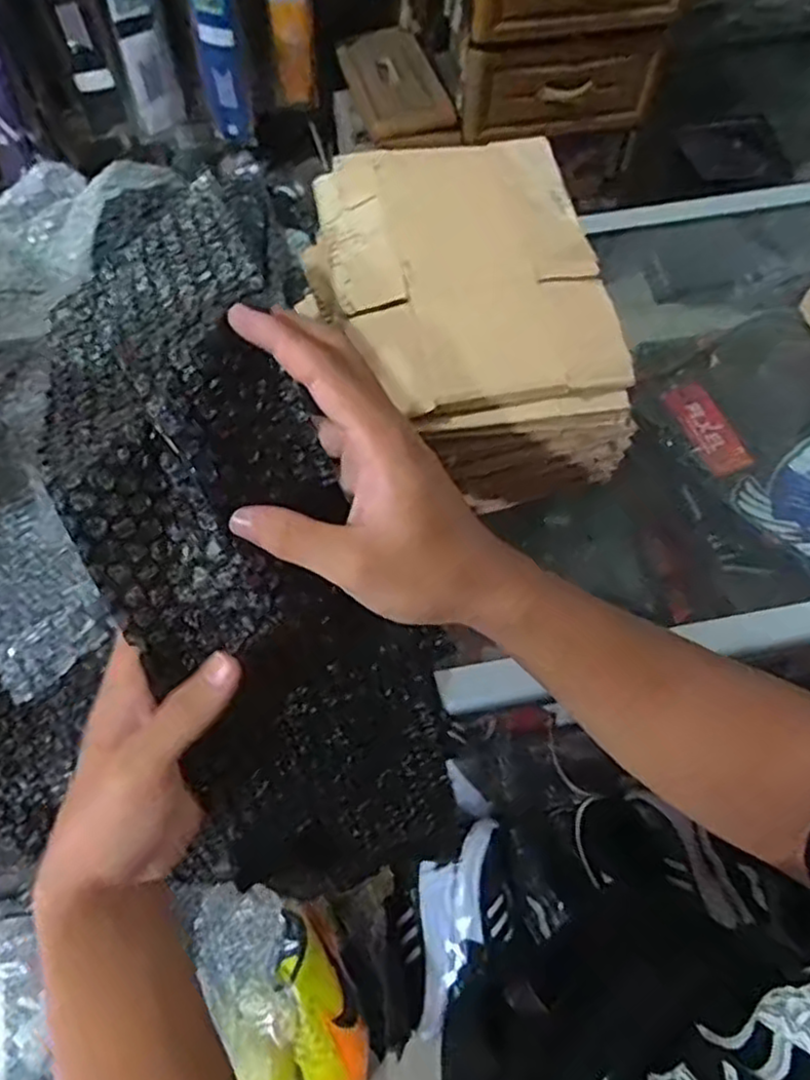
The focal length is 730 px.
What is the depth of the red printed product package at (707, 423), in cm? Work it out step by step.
Endpoints: (676, 384), (736, 473)
True size ≈ 10.1 cm
Size in the image = √((736 - 676)² + (473 - 384)²) = 107 px
Distance = focal length × true size / size in the image = 730 × 10.1 / 107 = 68.9 cm
